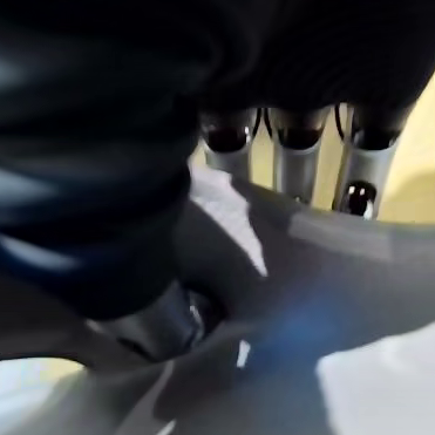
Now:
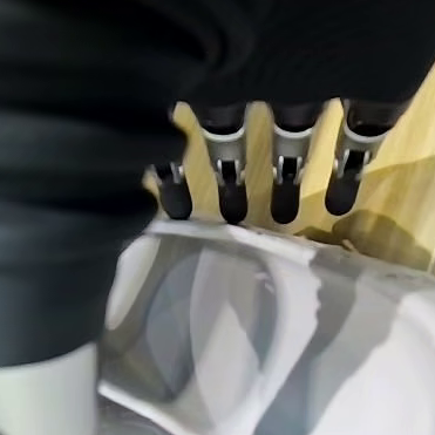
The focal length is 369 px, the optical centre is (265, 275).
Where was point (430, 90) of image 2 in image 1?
[419, 216]
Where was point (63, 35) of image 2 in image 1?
on the gripper
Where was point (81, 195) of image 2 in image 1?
on the gripper
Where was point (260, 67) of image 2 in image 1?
on the gripper
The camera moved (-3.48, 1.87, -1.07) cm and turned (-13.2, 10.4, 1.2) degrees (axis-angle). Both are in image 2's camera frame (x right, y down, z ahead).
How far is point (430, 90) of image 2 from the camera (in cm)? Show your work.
Match in image 1: (419, 216)
Lens distortion: small
With the camera's turn undone = (419, 216) rotated by (13.2, -10.4, -1.2) degrees = (350, 127)
Disparity in x = 350 − 430 = -80 px
Pixels from centre = 350 − 265 = 85 px
Depth = (focal length × move right − pixels from centre × move ahead) ÷ disparity = (369 × (-3.48) − 85 × (-1.07)) ÷ (-80) = (-1284.12 − (-90.95)) ÷ (-80) = -1193.17 ÷ (-80) = 14.9 cm
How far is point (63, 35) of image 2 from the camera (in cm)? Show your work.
Match in image 1: it moves with the camera, so can't triangulate
Estimated depth ≈ 4.1 cm
